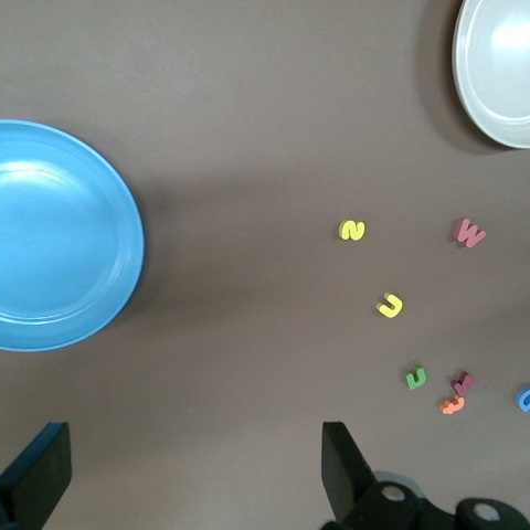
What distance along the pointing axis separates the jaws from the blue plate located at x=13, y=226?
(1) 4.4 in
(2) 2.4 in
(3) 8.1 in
3
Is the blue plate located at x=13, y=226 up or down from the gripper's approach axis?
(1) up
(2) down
1
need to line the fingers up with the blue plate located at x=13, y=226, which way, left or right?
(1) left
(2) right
1
